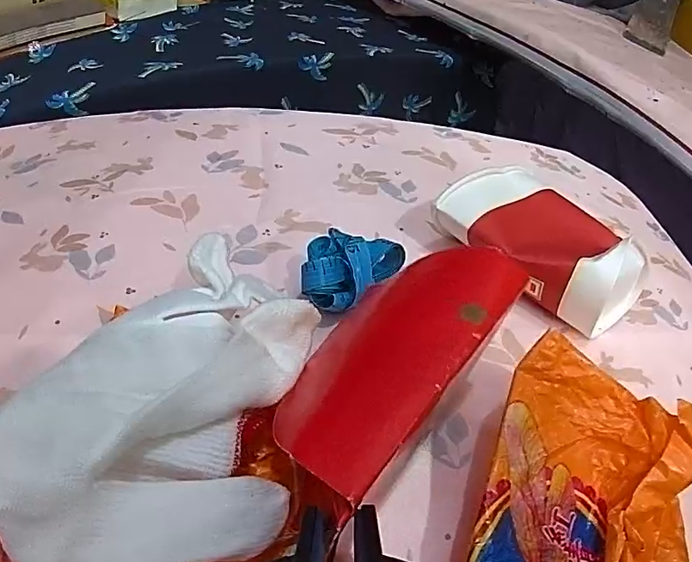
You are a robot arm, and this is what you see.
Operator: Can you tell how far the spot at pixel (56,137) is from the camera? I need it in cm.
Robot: It's roughly 30.7 cm from the lens.
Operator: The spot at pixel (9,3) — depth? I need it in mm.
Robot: Somewhere near 573 mm.
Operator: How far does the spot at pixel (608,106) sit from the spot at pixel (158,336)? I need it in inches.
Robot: Approximately 20.2 in.
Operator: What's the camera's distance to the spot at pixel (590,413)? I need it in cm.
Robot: It's 15.2 cm away.
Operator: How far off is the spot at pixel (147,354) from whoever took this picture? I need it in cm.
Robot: The depth is 12.6 cm.
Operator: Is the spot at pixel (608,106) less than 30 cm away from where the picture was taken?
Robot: Nope
